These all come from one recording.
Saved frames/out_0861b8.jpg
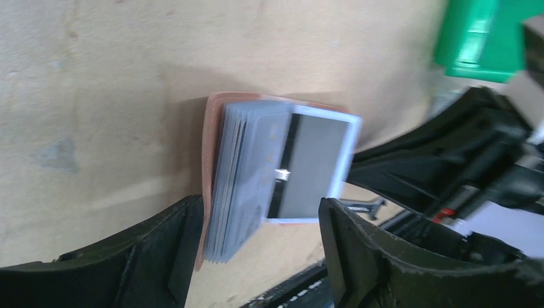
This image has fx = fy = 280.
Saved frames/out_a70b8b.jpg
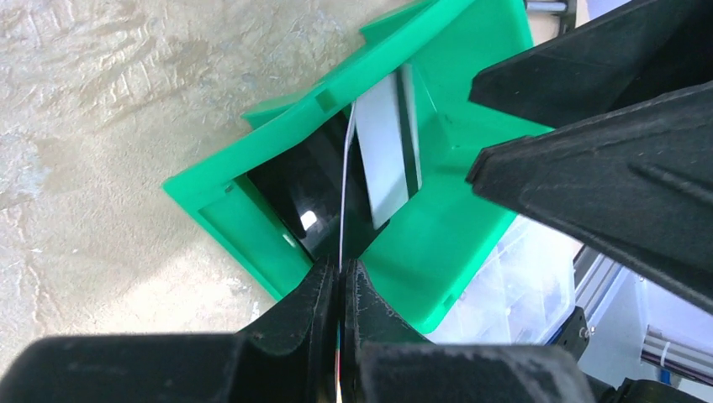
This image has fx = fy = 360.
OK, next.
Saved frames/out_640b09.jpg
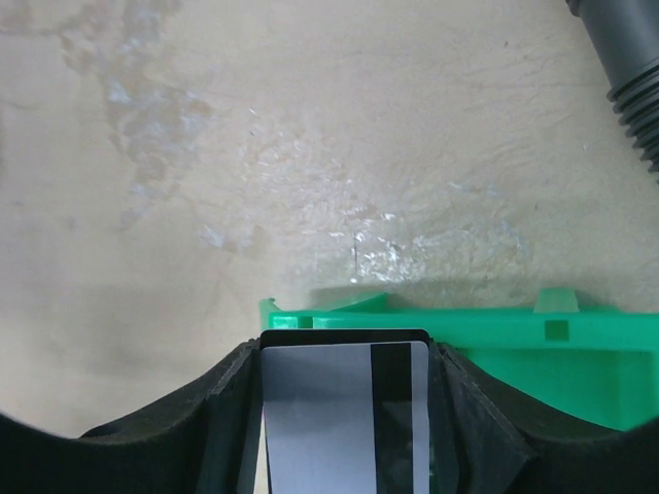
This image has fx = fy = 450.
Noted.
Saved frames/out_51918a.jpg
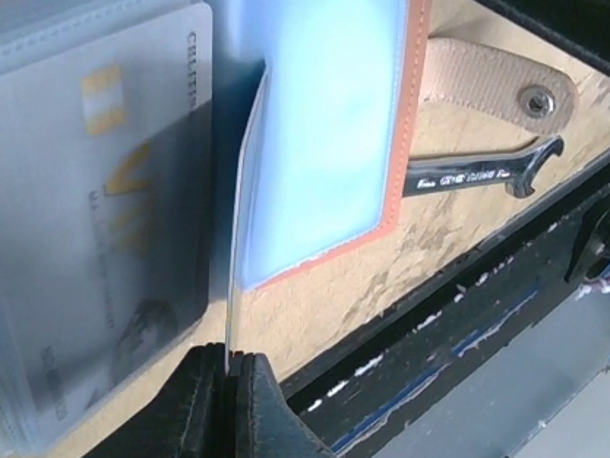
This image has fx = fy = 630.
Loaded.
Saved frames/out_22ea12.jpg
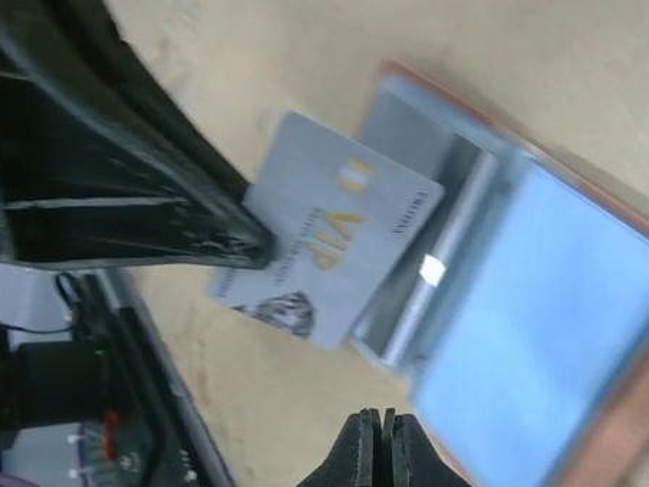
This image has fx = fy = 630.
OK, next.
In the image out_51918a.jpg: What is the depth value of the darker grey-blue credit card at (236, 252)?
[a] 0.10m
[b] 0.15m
[b]

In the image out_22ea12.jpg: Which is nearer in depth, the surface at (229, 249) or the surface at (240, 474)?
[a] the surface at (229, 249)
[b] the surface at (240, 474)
[a]

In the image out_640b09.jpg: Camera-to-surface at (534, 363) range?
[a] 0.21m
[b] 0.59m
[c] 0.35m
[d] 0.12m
[a]

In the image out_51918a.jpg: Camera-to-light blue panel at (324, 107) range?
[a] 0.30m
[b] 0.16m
[b]

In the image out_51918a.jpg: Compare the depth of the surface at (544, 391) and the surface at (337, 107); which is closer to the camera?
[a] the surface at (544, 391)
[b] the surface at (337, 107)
[b]

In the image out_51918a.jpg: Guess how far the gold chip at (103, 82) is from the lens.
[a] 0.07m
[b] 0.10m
[b]

